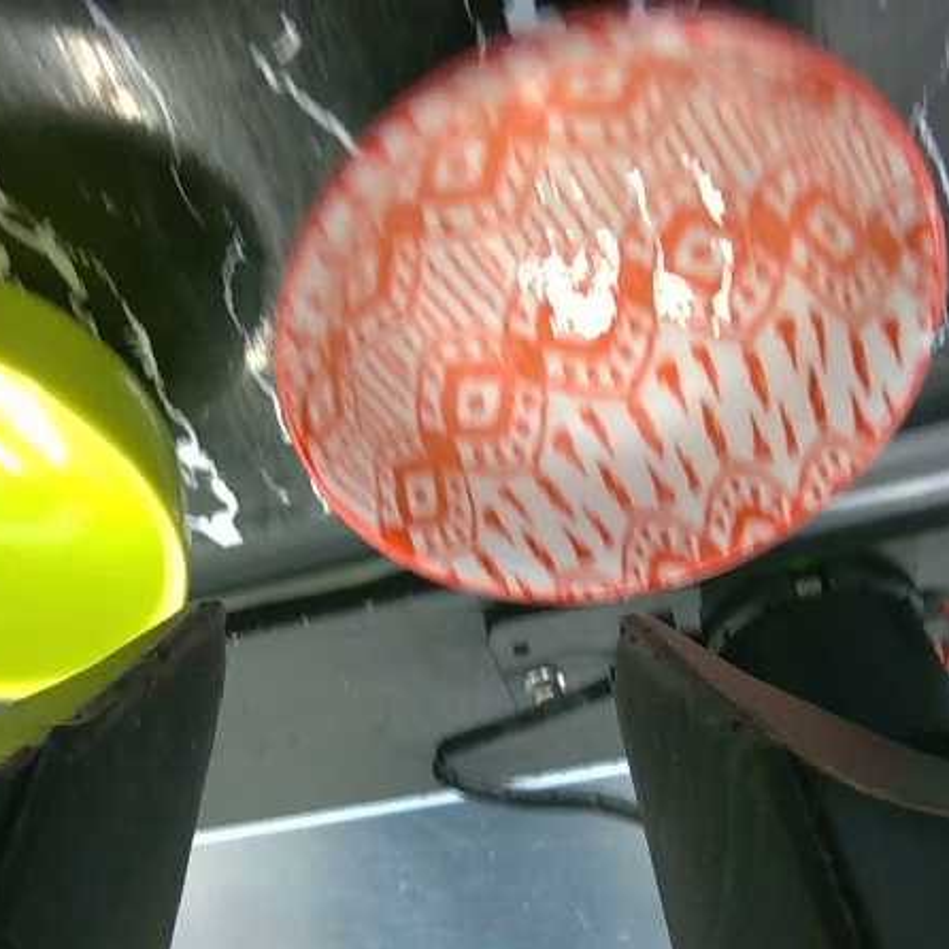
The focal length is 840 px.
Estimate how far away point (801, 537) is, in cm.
25.4
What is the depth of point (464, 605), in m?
0.276
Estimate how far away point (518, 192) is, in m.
0.177
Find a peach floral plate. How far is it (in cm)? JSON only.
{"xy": [613, 292], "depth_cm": 19.2}
